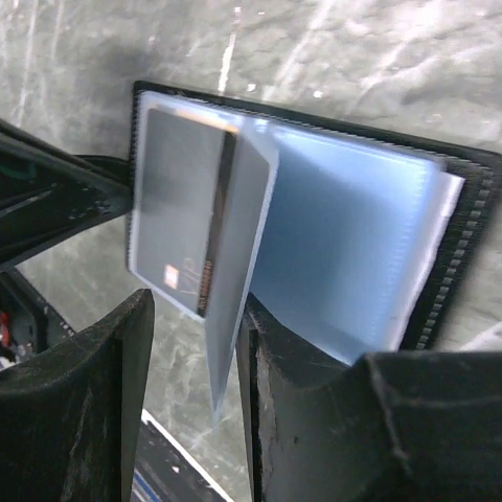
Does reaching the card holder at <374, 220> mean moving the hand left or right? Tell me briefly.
Looks like right.
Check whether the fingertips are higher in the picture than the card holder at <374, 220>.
No.
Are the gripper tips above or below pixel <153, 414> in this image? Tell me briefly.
In the image, the gripper tips are above pixel <153, 414>.
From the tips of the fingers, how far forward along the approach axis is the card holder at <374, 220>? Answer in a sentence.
I'd say 0.3 inches.
